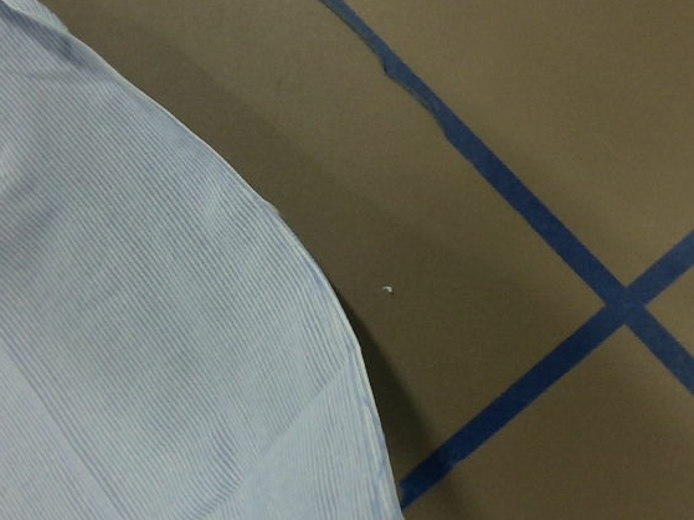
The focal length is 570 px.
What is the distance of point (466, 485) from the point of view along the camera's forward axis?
0.24m

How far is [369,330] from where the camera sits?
0.830 ft

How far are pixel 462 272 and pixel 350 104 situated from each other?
9.2 centimetres

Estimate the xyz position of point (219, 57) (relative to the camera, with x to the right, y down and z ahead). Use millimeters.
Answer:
(-62, -99, 281)

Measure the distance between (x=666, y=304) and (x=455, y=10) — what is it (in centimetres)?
15.5

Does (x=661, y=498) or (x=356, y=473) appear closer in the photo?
(x=356, y=473)

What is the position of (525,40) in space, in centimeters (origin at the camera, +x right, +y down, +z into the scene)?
(7.8, -9.6, 24.9)

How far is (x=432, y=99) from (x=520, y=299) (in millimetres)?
96

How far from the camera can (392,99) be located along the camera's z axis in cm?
25.9

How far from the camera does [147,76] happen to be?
0.943 ft

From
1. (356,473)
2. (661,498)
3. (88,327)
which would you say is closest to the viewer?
(356,473)

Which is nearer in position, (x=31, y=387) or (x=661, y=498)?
(x=661, y=498)

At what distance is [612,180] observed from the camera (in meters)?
0.23

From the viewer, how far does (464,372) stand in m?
0.24

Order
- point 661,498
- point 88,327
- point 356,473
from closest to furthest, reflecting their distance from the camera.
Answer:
point 356,473
point 661,498
point 88,327

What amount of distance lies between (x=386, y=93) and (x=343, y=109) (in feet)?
0.07

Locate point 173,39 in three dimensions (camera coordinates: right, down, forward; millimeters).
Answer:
(-86, -110, 287)

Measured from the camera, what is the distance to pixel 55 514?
0.24 metres

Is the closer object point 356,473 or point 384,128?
point 356,473

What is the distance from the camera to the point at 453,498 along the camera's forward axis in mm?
240

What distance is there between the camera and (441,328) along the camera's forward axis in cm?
24.6

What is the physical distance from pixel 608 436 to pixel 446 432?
64 millimetres

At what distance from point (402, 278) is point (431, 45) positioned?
0.11 metres
